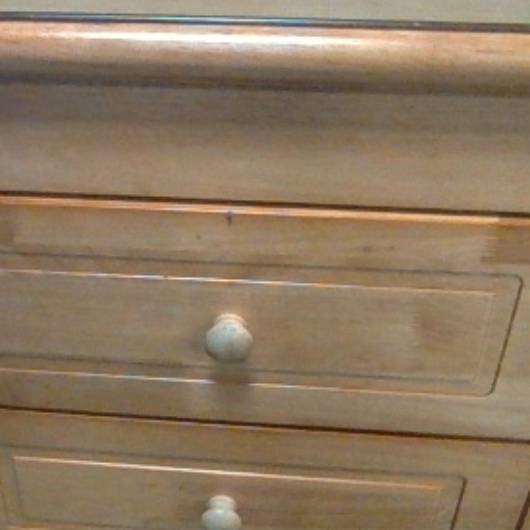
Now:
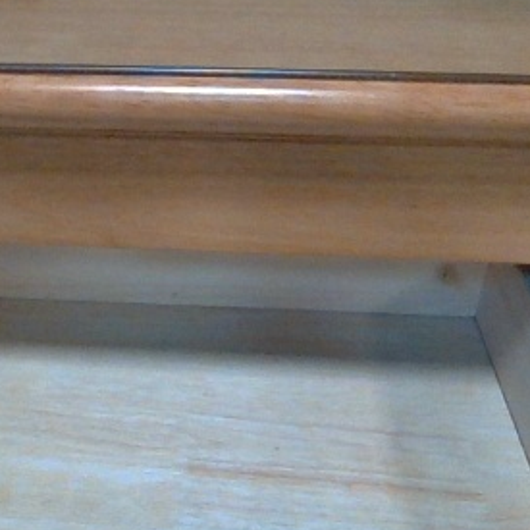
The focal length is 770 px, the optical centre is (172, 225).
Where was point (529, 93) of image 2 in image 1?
out of view
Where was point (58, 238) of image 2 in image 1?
[93, 185]
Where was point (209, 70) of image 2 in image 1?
[241, 20]
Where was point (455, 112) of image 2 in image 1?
[475, 59]
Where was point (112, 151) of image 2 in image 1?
[148, 98]
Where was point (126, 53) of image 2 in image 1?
[161, 6]
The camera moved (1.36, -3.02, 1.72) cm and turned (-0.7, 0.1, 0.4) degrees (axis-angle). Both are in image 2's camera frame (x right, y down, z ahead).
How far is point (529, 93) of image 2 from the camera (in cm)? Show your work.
In image 1: out of view, so can't triangulate
Depth: about 30.9 cm
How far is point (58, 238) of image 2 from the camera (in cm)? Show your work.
In image 1: (93, 185)
Lens distortion: small
Without the rotation = (93, 185) rotated by (0.7, -0.1, -0.4) degrees = (91, 176)
Disparity in y = 176 - 238 = -62 px
Pixels from centre = 176 - 225 = -49 px
Depth = (focal length * move down - pixels from centre * move ahead) / disparity = (770 * (-3.02) - (-49) * 1.72) / (-62) = (-2325.4 - (-84.28)) / (-62) = -2241.12 / (-62) = 36.1 cm
